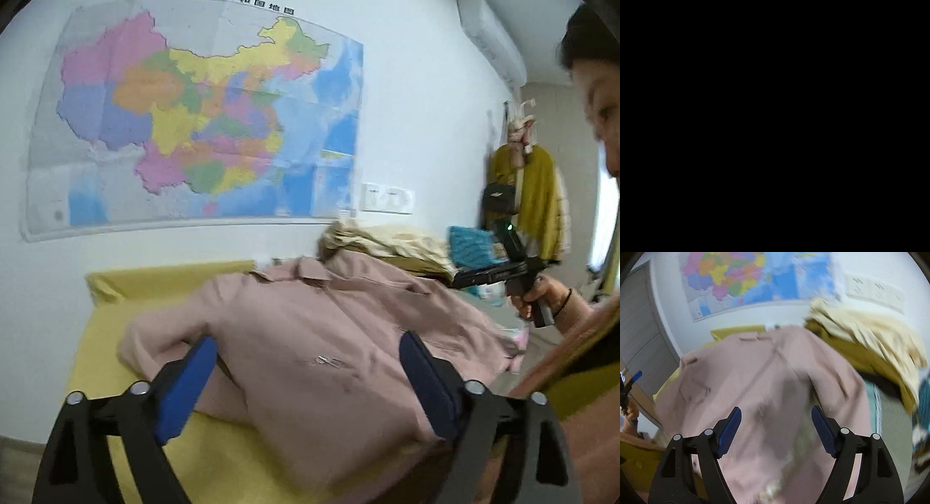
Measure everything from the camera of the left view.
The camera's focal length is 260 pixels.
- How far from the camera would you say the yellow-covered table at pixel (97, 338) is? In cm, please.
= 28.0
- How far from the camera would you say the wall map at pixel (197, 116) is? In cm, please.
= 46.9
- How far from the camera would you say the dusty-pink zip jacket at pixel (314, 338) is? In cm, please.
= 36.6
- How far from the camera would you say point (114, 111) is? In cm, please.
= 36.9
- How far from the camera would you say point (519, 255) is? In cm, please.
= 30.9
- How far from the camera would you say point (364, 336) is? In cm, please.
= 39.4
